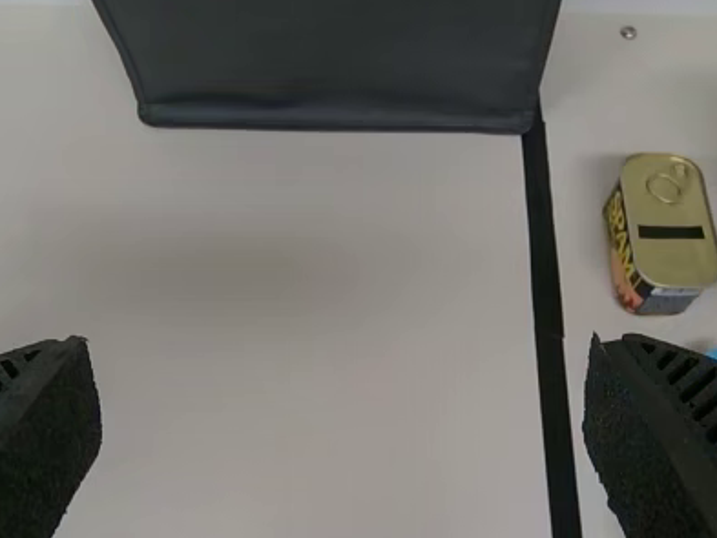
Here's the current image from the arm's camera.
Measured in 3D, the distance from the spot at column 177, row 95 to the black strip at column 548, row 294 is 11.9 inches.
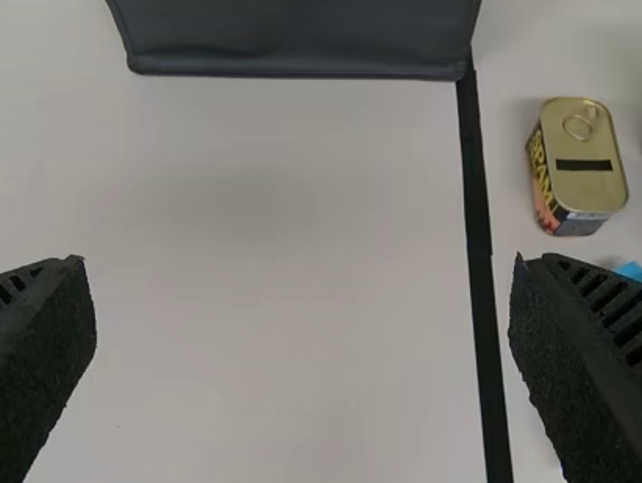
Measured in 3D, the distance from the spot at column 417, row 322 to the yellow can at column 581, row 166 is 6.6 inches.
